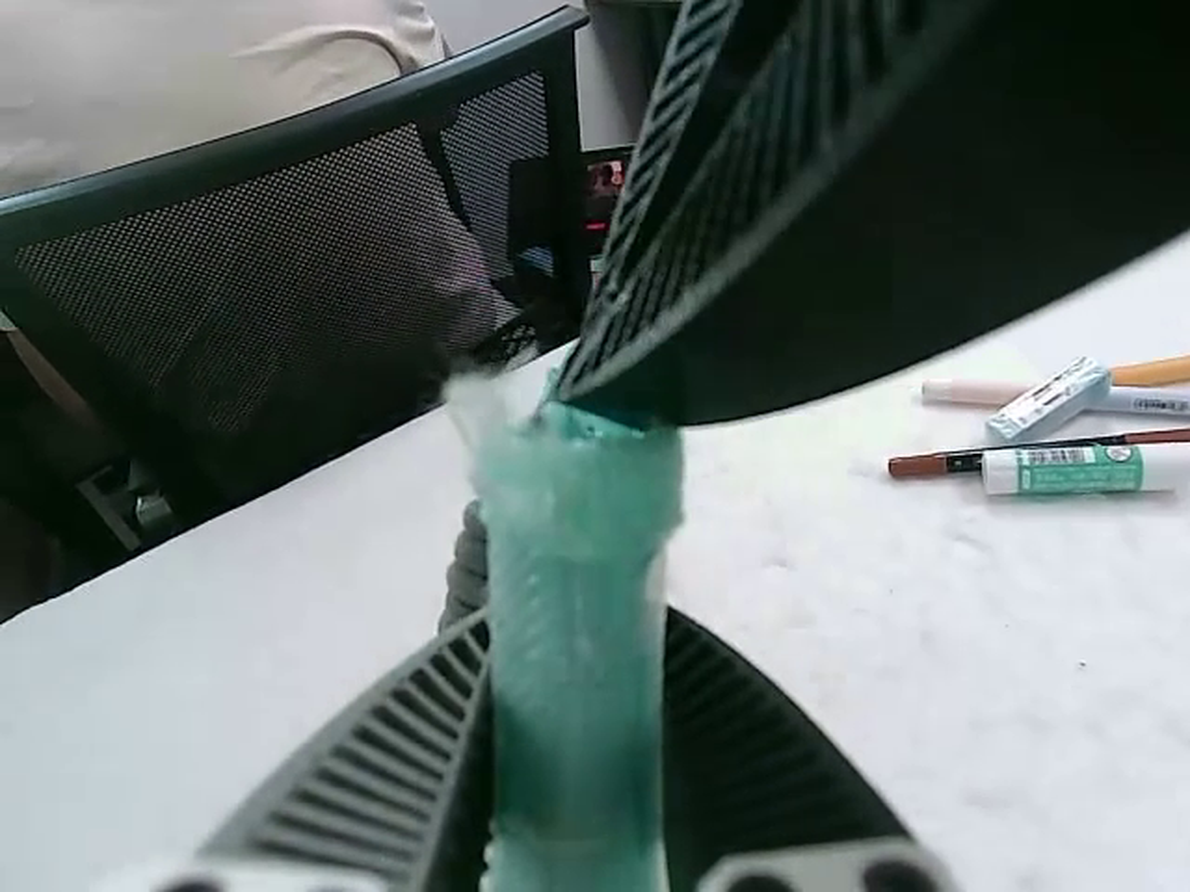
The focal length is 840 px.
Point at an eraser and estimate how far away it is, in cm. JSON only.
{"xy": [1081, 385], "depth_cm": 39.2}
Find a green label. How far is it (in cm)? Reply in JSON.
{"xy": [1088, 469], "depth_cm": 35.7}
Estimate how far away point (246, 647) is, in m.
0.420
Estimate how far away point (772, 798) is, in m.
0.090
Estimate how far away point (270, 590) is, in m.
0.453
